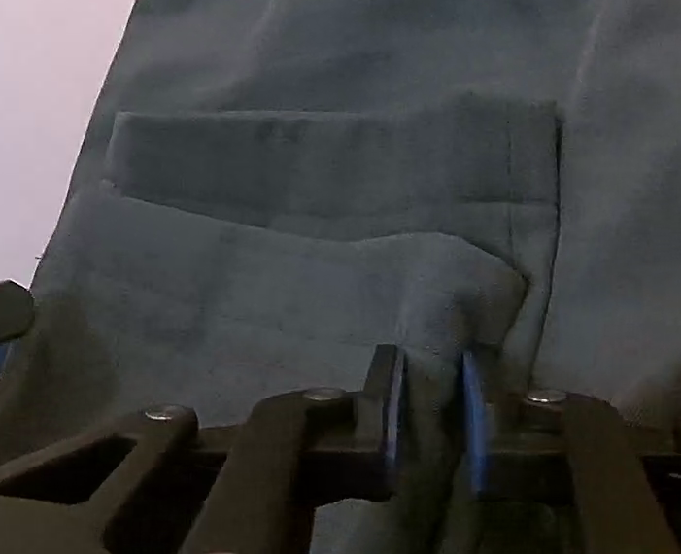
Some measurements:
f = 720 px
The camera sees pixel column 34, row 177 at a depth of 56 in.
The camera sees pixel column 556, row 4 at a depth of 8 in.
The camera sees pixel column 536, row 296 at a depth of 6 in.
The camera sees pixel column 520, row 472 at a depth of 4 in.
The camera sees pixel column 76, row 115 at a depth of 58 in.
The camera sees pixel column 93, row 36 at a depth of 58 in.
